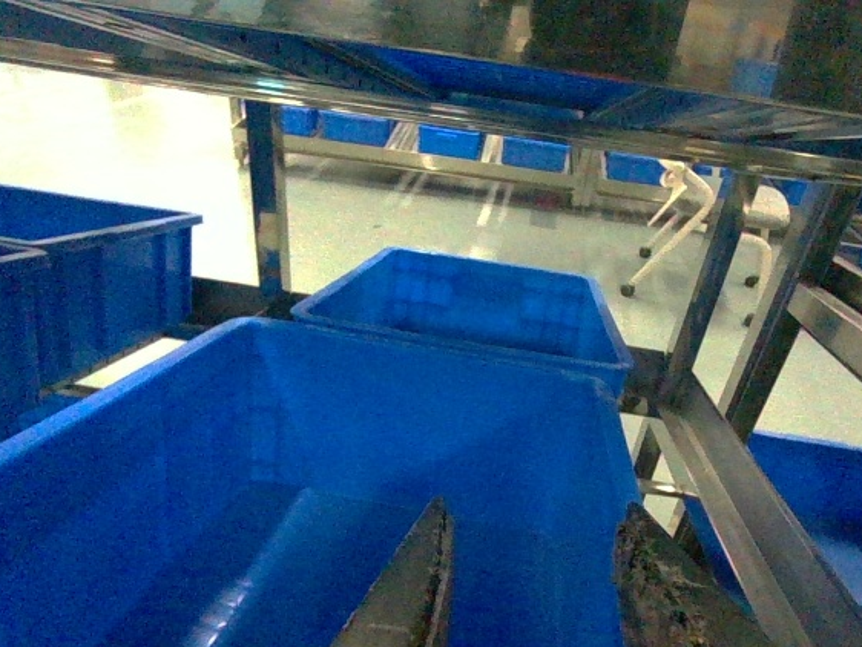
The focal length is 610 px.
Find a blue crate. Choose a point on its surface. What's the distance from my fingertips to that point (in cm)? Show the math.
Where the fingertips would meet: at (532, 520), depth ≈ 10.1 cm
Blue crate: at (514, 313), depth ≈ 96.1 cm
Ahead = object depth - fingertip depth = 96.1 - 10.1 = 86.0 cm
Right of the fingertips ≈ 4.7 cm
Down from the fingertips ≈ -13.1 cm
Distance = √(ahead² + right² + down²) = √(86.0² + 4.7² + (-13.1)²) = 87.1 cm
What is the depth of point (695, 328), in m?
0.929
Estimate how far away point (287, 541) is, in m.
0.514
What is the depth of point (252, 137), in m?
0.854
